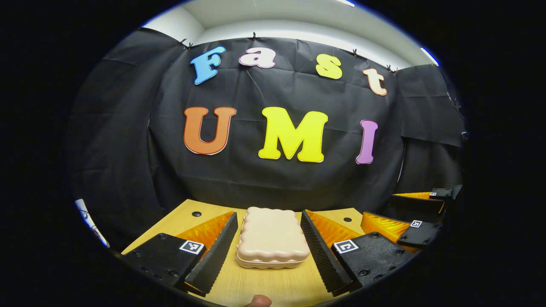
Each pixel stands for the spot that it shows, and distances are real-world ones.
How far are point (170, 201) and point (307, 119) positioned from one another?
0.973 metres

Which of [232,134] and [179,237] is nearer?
[179,237]

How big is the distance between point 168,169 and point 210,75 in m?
0.672

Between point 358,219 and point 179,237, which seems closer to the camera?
point 179,237

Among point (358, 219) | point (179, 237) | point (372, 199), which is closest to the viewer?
point (179, 237)

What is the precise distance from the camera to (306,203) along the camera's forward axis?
0.668 metres

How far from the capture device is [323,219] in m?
0.116

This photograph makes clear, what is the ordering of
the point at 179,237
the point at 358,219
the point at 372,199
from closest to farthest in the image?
1. the point at 179,237
2. the point at 358,219
3. the point at 372,199

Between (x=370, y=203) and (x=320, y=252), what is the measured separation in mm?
885

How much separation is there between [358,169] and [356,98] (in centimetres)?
47.2

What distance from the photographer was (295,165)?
0.630 meters

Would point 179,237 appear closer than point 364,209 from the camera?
Yes

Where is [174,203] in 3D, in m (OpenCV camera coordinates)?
(-0.620, 0.346, 0.638)

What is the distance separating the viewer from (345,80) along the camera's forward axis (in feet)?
2.011

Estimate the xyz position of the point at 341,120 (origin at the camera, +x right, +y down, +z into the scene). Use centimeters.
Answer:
(35.8, -20.4, 62.0)

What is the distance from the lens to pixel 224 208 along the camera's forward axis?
2.084 feet

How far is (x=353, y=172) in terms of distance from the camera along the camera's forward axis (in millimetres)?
635

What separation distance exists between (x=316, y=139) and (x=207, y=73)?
766 millimetres

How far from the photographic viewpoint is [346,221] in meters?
0.548

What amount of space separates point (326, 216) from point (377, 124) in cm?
67.5

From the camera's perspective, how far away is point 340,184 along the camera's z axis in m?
0.646

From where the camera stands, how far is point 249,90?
62.1cm

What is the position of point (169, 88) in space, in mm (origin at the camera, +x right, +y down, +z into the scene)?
(-663, -491, 575)
